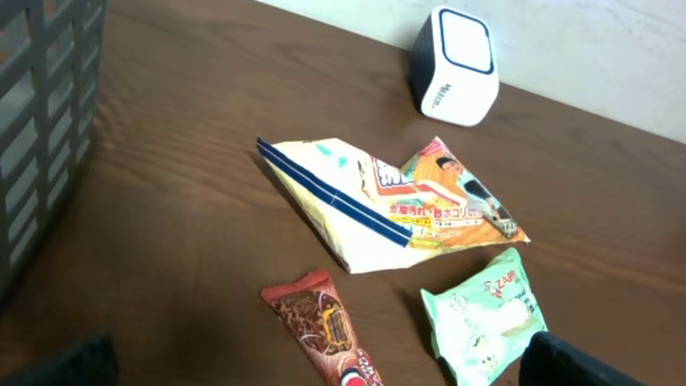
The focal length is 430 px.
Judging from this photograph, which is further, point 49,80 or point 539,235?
point 539,235

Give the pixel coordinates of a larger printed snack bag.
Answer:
(386,204)

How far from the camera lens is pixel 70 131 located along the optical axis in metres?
0.210

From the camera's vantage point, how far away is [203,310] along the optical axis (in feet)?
0.853

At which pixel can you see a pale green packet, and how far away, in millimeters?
(487, 322), 302 millimeters

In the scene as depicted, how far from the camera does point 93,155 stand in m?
0.301

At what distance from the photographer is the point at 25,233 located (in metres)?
0.196

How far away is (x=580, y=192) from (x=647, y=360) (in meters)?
0.213

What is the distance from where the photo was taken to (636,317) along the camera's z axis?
420mm

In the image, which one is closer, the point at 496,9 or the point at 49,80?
the point at 49,80

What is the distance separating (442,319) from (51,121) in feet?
0.830

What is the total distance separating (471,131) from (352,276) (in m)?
0.290

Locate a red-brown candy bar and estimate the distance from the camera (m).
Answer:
(340, 360), 0.249 m

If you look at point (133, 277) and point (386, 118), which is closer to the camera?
point (133, 277)

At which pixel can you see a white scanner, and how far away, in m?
(458, 64), 0.484 m

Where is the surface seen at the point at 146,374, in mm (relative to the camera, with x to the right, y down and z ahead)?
(-108, 100, 224)

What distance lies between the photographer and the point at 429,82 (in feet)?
1.595

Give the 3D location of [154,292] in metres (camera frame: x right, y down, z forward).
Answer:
(-0.117, 0.061, 0.255)

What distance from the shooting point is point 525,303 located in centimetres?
32.2

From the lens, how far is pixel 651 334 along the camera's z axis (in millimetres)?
410

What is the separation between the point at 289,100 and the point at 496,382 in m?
0.310
